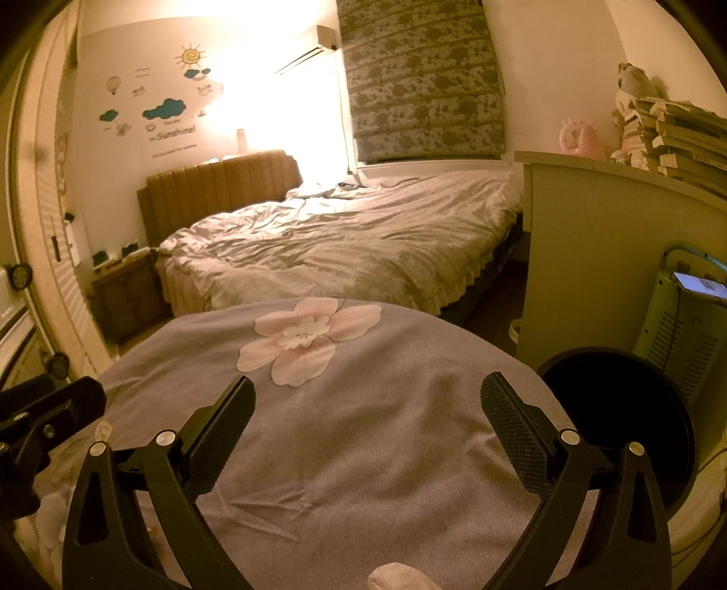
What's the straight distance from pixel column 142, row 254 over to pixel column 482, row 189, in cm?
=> 217
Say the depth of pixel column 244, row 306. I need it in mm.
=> 403
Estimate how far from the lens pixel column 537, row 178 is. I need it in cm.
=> 47
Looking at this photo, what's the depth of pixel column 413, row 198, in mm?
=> 1574
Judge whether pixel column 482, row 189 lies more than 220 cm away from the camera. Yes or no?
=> no
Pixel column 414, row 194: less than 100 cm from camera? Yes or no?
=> no
